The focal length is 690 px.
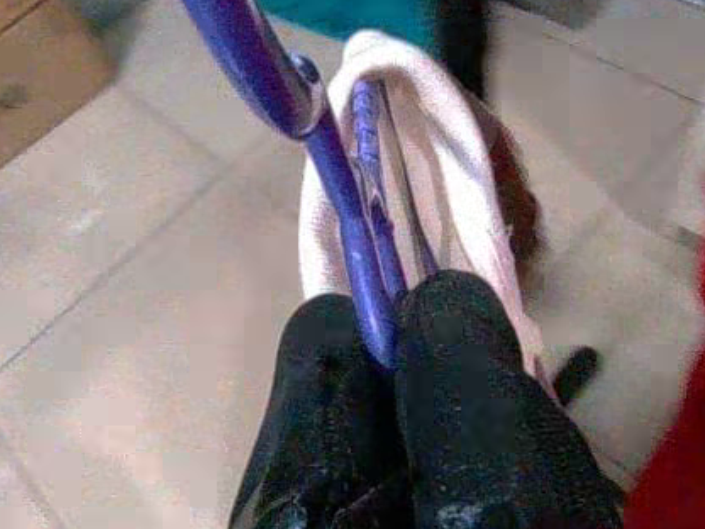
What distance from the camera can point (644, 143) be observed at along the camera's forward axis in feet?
3.11

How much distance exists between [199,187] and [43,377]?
350mm

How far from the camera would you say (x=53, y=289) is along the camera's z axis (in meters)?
0.97

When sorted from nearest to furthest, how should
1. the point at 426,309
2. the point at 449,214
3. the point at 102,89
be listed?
1. the point at 426,309
2. the point at 449,214
3. the point at 102,89

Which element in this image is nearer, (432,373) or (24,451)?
(432,373)

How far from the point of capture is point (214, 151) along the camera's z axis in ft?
3.57

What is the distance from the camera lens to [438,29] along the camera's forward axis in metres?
0.32

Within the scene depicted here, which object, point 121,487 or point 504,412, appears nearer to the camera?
point 504,412

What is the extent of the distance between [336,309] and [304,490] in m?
0.03

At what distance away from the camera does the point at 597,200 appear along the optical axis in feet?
3.02

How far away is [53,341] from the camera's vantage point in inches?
36.75

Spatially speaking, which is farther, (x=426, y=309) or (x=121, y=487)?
(x=121, y=487)

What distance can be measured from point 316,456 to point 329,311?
0.91 inches

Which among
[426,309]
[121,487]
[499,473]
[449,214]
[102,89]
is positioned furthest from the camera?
[102,89]

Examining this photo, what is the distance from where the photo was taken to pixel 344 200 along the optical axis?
0.09 meters

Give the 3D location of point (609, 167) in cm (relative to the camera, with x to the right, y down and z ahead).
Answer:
(35.2, -13.4, 94.0)

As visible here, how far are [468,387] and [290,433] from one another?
0.059 feet

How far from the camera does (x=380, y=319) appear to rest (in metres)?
0.08

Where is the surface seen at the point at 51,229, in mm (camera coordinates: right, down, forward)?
(-444, -52, 1015)

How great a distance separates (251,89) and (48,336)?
96.8 centimetres

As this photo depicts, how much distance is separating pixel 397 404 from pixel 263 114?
0.110 feet

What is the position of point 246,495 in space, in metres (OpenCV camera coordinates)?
(-0.010, 0.022, 0.066)

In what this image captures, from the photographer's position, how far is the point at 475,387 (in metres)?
0.07
